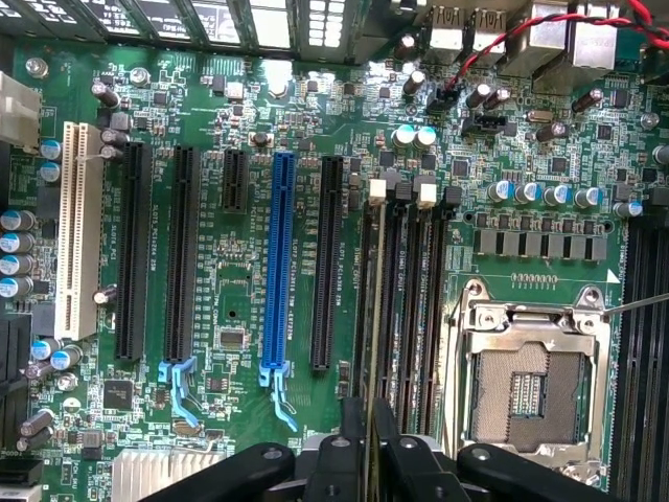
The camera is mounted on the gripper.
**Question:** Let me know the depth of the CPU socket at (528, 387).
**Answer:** 189 mm.

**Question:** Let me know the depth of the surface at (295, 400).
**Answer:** 184 mm.

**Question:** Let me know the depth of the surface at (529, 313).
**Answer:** 187 mm.

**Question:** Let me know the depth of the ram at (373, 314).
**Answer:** 180 mm.

